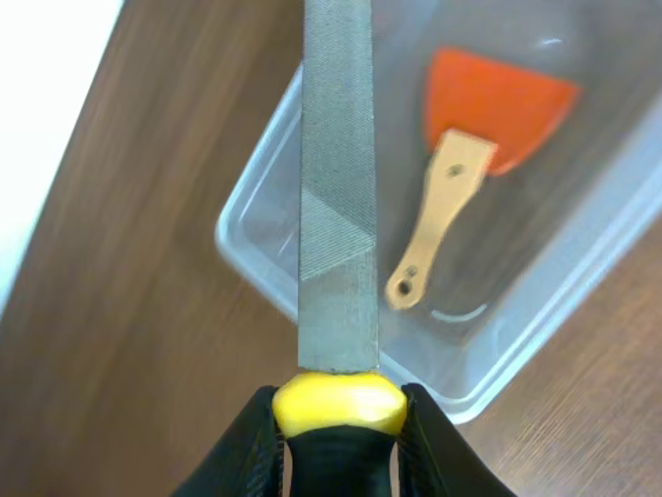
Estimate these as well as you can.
What's the distance from my viewpoint to the flat metal file seen at (337, 193)?
approx. 9.0 centimetres
Tell me the distance between the camera and the surface at (348, 90).
approx. 9.6 centimetres
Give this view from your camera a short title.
Gripper Holding a Tool Above a Bin
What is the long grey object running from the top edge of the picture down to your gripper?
A flat metal file
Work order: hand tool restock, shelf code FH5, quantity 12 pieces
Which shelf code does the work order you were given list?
FH5
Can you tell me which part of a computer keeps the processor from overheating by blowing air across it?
The cooling fan
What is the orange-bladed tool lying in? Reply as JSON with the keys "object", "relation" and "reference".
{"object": "orange-bladed tool", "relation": "in", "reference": "clear plastic bin"}
